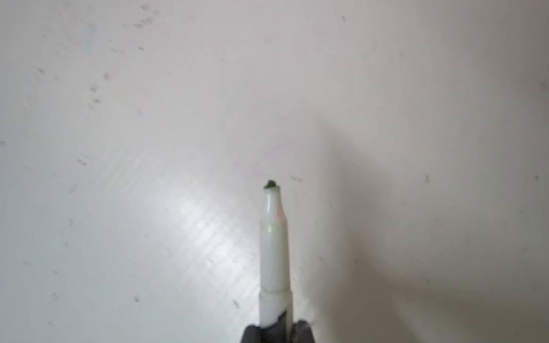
Measured from the camera, the point at <32, 282> is 167 mm away.
The direct distance between the point at <430, 245> and the point at <369, 172> works out to 33 mm.
Between the point at <14, 18> and the point at <221, 112>, the more distant from the lens is the point at <14, 18>.
In the comparison between the point at <121, 177> and the point at <369, 172>, the closer to the camera is the point at <369, 172>.
Of the point at <430, 245> and the point at <223, 266>, the one sitting further away is the point at <223, 266>.
